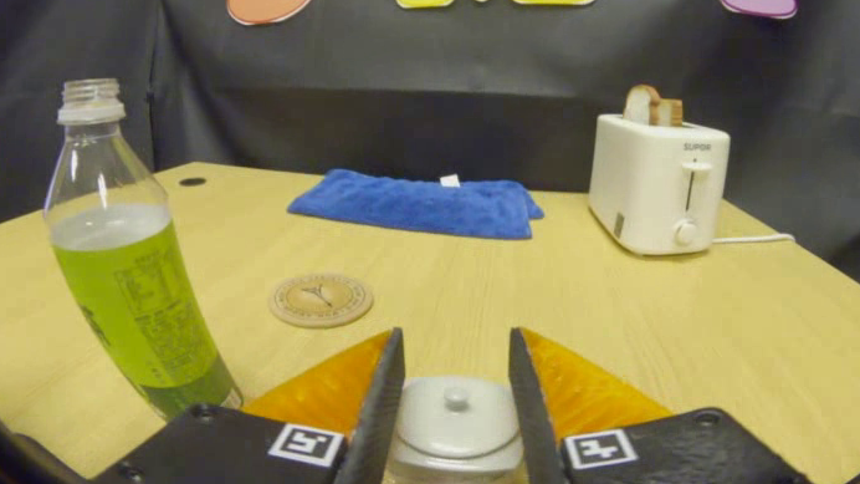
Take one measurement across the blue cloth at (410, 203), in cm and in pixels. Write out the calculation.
Real span ≈ 37.0 cm
Edge pixels: (299, 196), (543, 213)
Span in pixels = √((543 - 299)² + (213 - 196)²) = 245 px
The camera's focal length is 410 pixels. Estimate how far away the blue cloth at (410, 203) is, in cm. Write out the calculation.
Depth = focal length × real span / span in pixels = 410 × 37.0 / 245 = 61.9 cm
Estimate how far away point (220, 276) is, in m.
0.349
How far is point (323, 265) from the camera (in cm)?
39.9
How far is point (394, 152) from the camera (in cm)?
78.7
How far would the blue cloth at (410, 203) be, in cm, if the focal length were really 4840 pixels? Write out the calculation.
Depth = focal length × real span / span in pixels = 4840 × 37.0 / 245 = 730.9 cm
